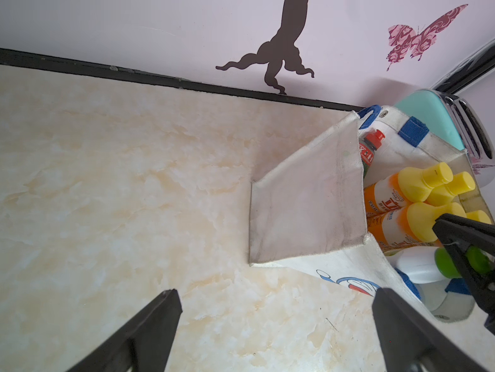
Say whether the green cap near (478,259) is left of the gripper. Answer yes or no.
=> no
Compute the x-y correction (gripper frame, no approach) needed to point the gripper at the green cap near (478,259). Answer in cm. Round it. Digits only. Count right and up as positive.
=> 20, -7
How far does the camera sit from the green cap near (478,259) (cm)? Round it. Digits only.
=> 21
